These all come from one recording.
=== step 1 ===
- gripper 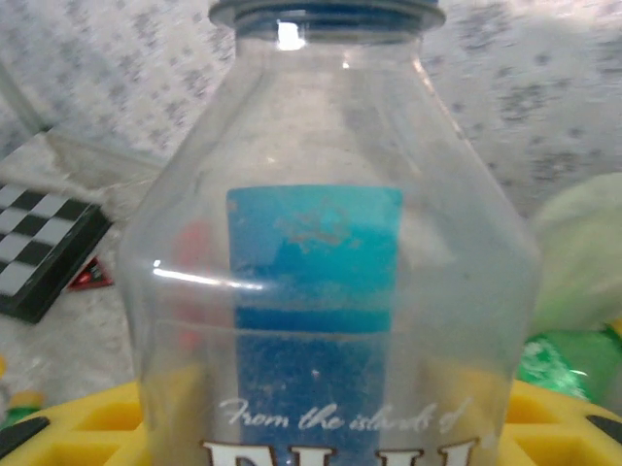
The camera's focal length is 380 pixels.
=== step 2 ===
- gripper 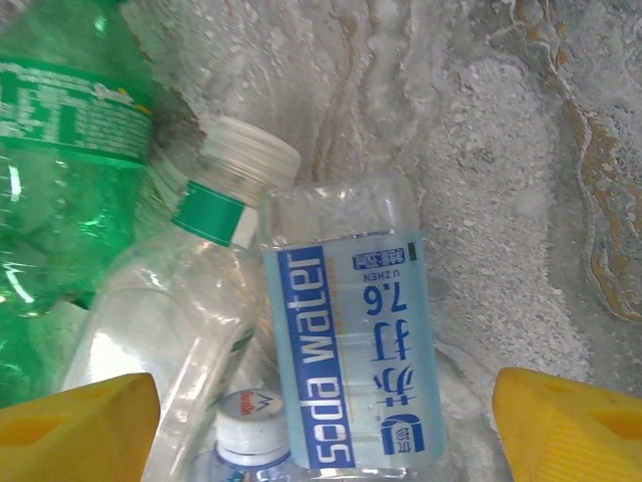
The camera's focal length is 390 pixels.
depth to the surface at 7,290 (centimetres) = 15.7
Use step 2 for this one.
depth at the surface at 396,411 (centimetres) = 12.5
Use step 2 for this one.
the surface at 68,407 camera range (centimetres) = 7.3
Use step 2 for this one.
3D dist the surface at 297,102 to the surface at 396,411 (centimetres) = 13.8
